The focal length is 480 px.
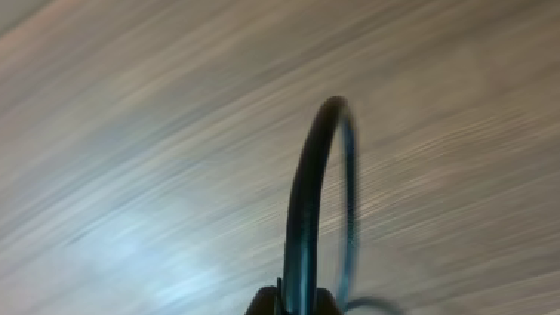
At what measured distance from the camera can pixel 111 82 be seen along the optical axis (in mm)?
535

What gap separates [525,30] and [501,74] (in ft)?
0.14

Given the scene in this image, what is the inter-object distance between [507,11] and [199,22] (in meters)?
0.30

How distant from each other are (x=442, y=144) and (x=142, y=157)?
300mm

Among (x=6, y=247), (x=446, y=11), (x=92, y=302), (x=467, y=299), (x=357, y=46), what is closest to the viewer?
(x=467, y=299)

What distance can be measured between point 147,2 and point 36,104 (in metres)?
0.18

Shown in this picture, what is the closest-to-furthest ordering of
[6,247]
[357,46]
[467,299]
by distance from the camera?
[467,299], [357,46], [6,247]

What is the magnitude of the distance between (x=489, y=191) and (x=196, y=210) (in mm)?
269

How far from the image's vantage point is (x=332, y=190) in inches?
16.91

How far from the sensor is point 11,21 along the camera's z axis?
593mm

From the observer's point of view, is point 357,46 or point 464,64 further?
point 357,46

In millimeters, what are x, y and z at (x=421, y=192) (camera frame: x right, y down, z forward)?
(119, 30, 401)

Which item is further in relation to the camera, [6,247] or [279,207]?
[6,247]

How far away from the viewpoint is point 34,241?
55.1 cm

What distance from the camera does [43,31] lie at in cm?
58.2

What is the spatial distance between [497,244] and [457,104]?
0.12 m

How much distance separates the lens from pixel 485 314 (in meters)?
0.38

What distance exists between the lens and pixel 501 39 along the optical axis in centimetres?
38.9

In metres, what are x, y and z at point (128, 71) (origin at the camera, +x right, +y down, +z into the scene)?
(-0.166, -0.095, 0.528)

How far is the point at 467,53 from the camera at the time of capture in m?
0.40

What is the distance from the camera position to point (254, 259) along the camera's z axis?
45.1 cm

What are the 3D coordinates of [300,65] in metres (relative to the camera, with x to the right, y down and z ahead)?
(0.020, -0.088, 0.454)

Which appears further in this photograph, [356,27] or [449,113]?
[356,27]
